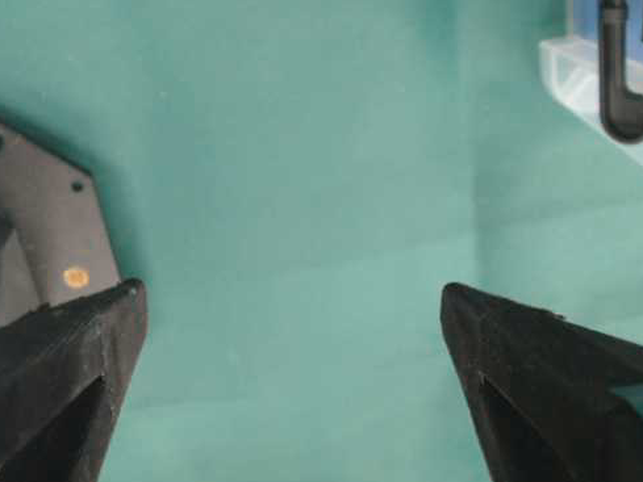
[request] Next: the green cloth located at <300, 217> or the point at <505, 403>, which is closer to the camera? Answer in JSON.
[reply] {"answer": "point at <505, 403>"}
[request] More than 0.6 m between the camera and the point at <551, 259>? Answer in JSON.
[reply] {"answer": false}
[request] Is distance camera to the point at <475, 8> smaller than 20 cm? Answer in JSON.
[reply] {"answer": false}
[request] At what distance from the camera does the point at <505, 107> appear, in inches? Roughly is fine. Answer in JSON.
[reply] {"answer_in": 16}
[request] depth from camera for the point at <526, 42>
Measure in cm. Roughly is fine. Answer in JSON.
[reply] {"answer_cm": 39}
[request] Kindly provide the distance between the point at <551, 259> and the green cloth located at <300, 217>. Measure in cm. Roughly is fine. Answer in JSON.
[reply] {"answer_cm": 14}
